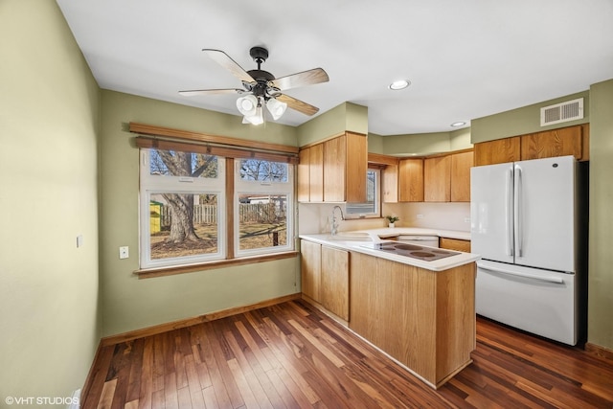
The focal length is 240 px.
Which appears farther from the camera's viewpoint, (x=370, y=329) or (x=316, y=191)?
(x=316, y=191)

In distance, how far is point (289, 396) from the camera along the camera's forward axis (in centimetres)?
176

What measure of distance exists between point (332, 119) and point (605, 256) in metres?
2.86

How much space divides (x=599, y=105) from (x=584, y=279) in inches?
64.4

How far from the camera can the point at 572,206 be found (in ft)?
7.38

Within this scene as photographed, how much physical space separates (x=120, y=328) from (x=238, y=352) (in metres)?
1.24

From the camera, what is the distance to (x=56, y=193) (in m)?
1.37

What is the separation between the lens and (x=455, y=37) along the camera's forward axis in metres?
1.61

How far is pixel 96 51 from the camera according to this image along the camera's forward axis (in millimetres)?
1805

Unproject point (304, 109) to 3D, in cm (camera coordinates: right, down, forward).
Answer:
(-2, -82, 211)

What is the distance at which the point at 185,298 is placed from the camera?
2756 millimetres

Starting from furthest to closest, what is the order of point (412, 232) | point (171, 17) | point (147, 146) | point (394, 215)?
point (394, 215) > point (412, 232) > point (147, 146) > point (171, 17)

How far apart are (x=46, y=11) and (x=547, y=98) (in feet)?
13.2

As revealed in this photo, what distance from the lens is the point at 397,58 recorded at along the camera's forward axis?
187cm

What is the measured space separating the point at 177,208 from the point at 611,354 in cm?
439

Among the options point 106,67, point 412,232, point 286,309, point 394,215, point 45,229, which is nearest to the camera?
point 45,229

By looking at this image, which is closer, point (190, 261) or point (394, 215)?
point (190, 261)

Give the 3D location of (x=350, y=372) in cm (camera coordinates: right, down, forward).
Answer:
(36, 137, 199)

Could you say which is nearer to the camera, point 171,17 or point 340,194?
point 171,17

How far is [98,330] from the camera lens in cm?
223

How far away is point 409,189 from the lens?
4.23 m

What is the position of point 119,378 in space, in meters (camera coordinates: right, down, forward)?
(-1.48, 1.38, 1.94)

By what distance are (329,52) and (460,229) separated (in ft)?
11.8
